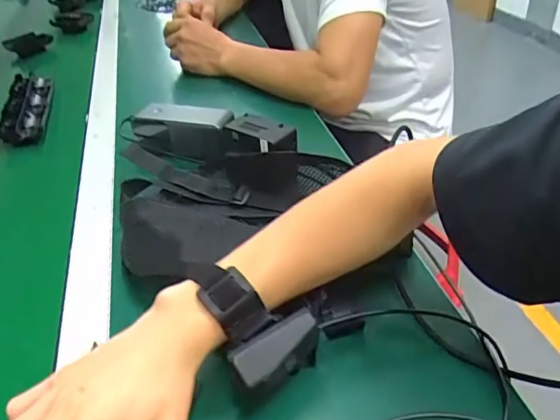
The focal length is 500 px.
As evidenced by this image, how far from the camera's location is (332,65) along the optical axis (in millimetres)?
776

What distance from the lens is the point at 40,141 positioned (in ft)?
2.420

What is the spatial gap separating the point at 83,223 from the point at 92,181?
0.059m

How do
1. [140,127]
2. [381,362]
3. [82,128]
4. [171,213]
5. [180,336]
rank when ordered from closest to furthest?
1. [180,336]
2. [381,362]
3. [171,213]
4. [140,127]
5. [82,128]

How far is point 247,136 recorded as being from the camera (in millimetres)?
569

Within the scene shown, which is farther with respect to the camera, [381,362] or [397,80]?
[397,80]

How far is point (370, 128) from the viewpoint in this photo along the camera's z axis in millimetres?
1006

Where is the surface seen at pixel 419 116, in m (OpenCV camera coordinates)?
(0.281, -0.187, 1.011)

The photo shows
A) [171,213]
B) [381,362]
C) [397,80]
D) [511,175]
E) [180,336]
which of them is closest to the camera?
[511,175]

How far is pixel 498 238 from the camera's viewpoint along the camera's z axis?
31.3cm

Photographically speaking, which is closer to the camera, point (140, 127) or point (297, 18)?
point (140, 127)

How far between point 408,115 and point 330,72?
31.0 cm

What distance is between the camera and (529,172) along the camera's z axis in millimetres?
290

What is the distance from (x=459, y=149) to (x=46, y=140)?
1.999ft

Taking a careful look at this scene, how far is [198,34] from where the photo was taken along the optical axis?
875 mm

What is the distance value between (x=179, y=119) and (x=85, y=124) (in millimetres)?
214

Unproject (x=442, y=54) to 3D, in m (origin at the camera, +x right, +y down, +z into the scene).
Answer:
(0.318, -0.304, 0.979)

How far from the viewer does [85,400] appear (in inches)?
12.48

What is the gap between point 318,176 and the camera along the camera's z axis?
567 mm

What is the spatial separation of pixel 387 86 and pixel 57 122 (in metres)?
0.582

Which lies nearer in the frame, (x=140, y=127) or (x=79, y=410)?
(x=79, y=410)

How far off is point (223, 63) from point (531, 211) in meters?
0.666

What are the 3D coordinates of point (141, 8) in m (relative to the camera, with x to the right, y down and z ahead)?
(-0.355, -0.516, 1.294)
